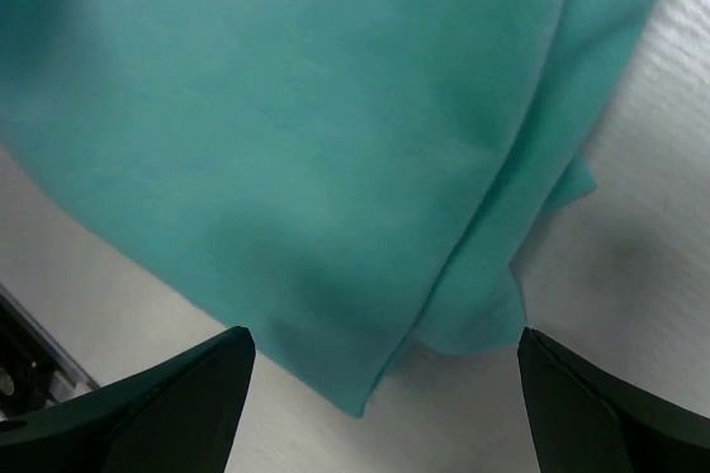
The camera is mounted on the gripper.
Left or right of the claw is the cloth at 331,155? Use a full sentence.
Answer:
The cloth at 331,155 is positioned to the gripper's left.
how far ahead along the gripper direction is the cloth at 331,155
I need it in cm. Use a full sentence.
Answer:
Along the gripper's pointing direction, the cloth at 331,155 lies ahead of the fingertips by 3.6 centimeters.
